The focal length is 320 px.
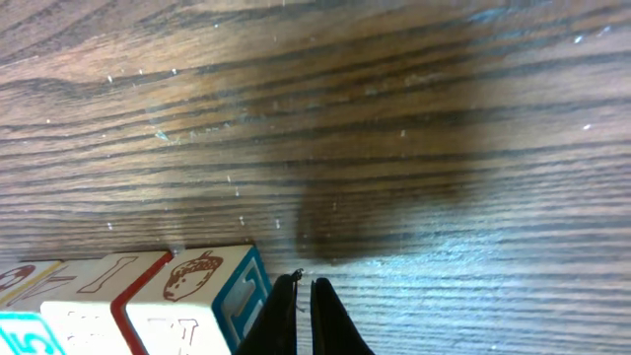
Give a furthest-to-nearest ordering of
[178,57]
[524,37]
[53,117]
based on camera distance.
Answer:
[53,117] → [178,57] → [524,37]

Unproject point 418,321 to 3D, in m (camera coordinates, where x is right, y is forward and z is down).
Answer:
(0.035, 0.106, 0.048)

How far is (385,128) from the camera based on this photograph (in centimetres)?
8.5

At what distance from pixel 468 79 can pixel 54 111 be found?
0.132 m

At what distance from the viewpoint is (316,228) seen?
0.102 meters

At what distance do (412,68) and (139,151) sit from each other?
9.0cm

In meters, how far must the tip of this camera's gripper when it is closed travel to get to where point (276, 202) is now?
0.030

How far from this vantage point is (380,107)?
84 mm

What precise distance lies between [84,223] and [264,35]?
0.352 feet

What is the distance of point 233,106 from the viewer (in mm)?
94

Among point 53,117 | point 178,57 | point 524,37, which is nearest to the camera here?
point 524,37

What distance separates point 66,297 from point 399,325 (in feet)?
0.364

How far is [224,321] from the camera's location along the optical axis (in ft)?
0.293

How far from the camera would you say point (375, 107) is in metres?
0.084

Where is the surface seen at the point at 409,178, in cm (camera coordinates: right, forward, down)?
(2.7, 8.9, 0.1)

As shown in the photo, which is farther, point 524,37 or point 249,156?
point 249,156

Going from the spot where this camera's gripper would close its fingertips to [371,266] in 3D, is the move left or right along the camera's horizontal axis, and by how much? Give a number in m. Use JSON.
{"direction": "right", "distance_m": 0.019}

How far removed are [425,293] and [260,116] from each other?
7.5cm

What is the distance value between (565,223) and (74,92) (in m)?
0.153

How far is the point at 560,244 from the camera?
0.085m

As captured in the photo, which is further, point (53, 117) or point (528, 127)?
point (53, 117)

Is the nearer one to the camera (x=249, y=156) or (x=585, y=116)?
(x=585, y=116)

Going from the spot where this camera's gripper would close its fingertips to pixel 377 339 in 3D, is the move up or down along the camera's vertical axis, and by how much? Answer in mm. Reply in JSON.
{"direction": "down", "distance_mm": 23}

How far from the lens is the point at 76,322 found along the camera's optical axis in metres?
0.102

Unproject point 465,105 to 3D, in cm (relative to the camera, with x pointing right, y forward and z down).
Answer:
(3.8, 7.8, -1.7)

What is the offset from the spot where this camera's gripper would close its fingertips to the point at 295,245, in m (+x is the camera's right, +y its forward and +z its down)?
(-0.006, 0.012, -0.012)

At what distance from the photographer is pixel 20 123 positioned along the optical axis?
0.117m
